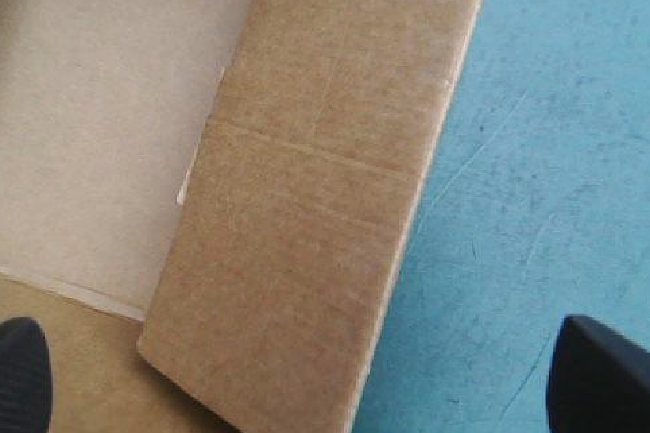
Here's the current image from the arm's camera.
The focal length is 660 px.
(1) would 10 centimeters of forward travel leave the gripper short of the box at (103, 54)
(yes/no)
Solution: yes
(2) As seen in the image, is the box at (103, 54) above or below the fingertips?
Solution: Above.
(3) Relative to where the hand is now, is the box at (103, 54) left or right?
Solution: Left.
